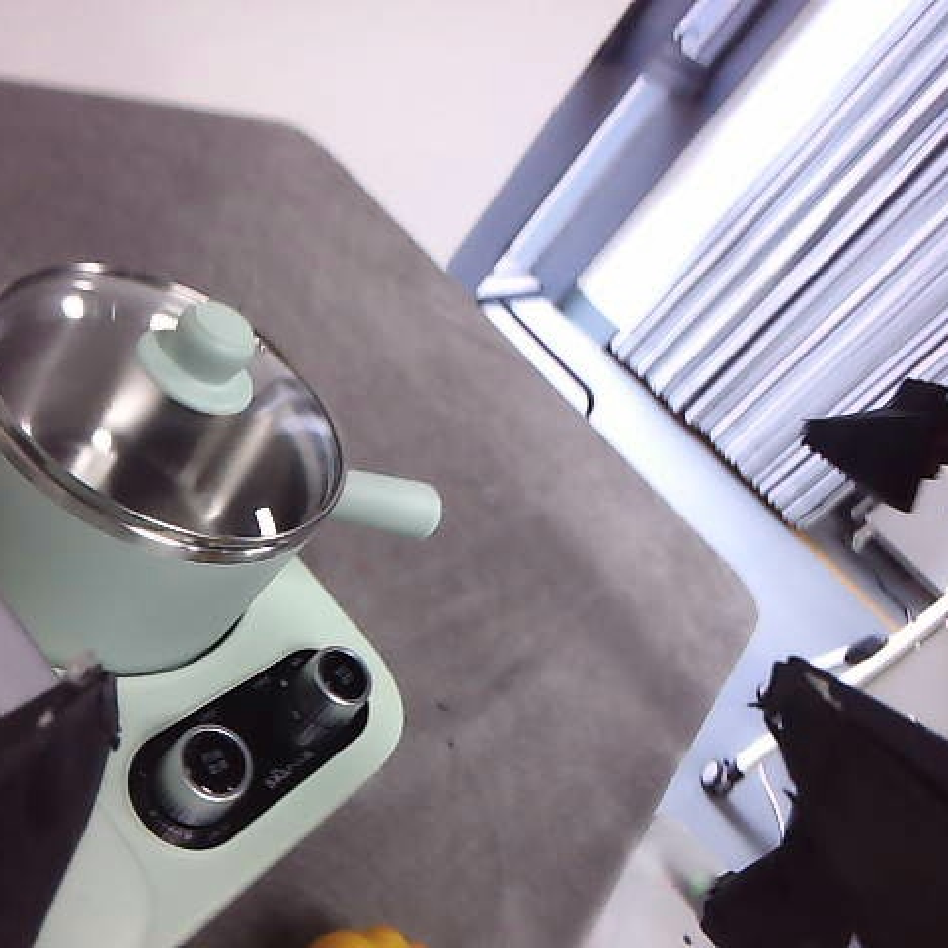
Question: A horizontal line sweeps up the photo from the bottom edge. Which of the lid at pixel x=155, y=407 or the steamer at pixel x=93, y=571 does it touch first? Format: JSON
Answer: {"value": "the steamer"}

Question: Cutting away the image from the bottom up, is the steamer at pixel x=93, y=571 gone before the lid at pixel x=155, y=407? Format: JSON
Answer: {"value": "yes"}

